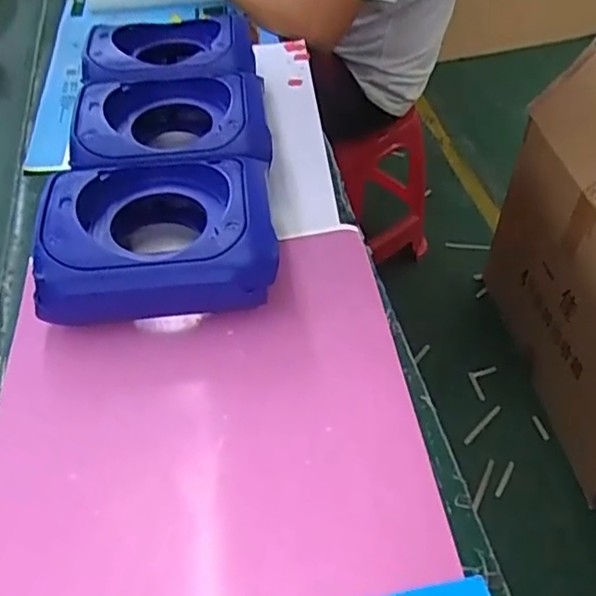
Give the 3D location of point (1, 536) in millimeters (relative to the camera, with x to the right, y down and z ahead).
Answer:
(-228, 184, 508)

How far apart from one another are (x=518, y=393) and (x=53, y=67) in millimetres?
1092

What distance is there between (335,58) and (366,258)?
2.140 feet

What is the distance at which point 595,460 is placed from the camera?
124.2 centimetres

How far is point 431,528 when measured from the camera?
1.675 feet

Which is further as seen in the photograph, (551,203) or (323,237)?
(551,203)

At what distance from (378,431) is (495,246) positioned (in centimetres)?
98.0

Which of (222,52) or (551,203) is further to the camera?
(551,203)

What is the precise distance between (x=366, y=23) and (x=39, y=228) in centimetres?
72.4

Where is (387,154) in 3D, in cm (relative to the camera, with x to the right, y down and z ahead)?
(21.0, -33.5, 153.2)

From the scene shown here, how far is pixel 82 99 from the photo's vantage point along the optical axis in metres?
0.723

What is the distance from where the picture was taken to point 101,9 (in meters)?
1.068

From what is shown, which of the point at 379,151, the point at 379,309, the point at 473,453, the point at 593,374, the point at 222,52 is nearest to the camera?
the point at 379,309

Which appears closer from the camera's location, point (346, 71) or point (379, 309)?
point (379, 309)

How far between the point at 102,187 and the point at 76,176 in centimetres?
2.6

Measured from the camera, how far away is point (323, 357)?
2.069 ft

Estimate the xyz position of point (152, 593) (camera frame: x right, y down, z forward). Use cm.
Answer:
(-10.9, 22.1, 49.2)

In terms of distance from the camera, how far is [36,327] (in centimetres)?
61.9

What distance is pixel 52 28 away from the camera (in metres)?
1.024

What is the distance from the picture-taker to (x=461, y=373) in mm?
1460

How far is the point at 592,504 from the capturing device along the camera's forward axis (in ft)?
4.192

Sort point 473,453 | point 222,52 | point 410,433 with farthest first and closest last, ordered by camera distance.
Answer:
1. point 473,453
2. point 222,52
3. point 410,433

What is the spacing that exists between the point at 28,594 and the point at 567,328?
3.496 feet
